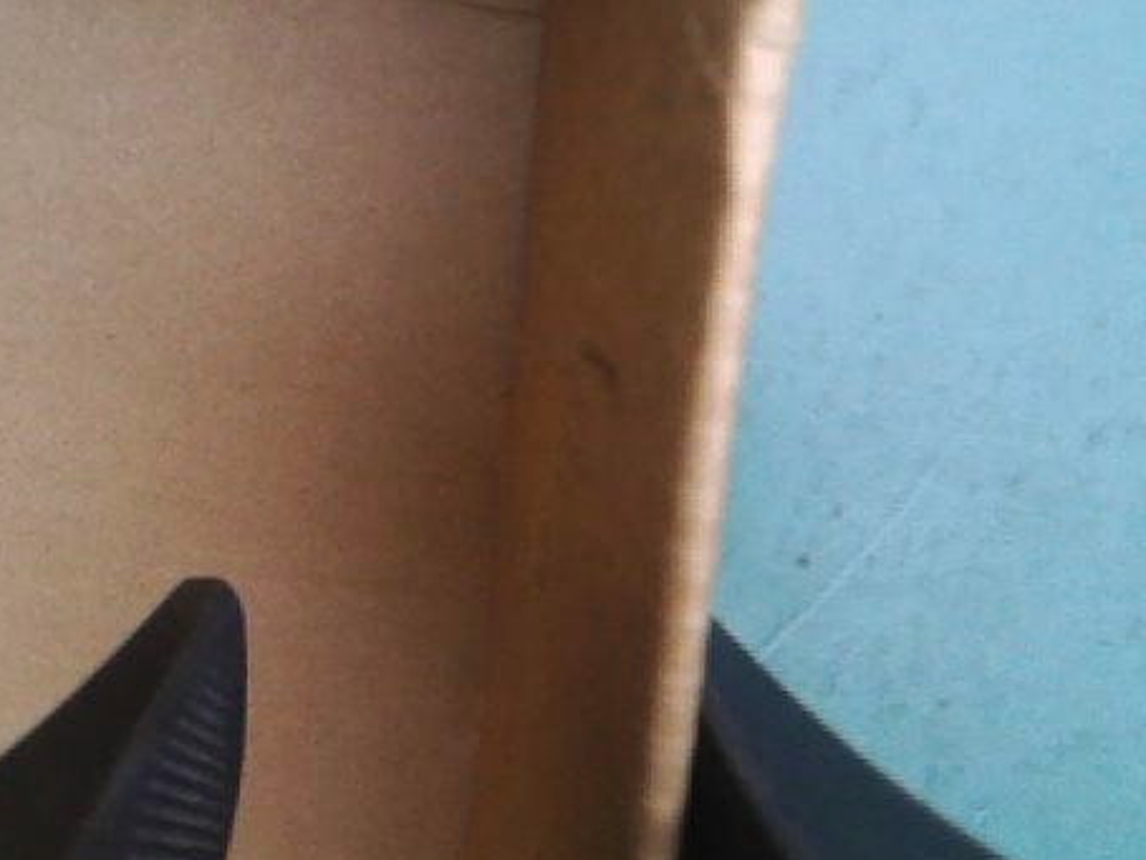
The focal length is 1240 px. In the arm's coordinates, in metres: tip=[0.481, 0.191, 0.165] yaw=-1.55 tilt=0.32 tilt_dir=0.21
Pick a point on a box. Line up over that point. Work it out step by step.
Box: at (152, 218)
Going straight down, the gripper lands at: (451, 533)
Offset right in the picture ≈ -0.046 m
Offset up in the picture ≈ 0.047 m
Picture right, in the arm's axes = (cos(yaw), sin(yaw)) = (cos(-1.55), sin(-1.55)) = (0.021, -1.000)
Picture up, in the arm's axes = (-sin(yaw), cos(yaw)) = (1.000, 0.021)
Move = offset right × picture right + offset up × picture up = -0.046 × (0.021, -1.000) + 0.047 × (1.000, 0.021) = (0.046, 0.047) m
Target = tip + move = (0.481, 0.191) + (0.046, 0.047) = (0.527, 0.238) m
Length of the move = √(0.046² + 0.047²) = 0.066 m
Lined up already (within 0.02 m)? 0.066 ≥ 0.02, so no
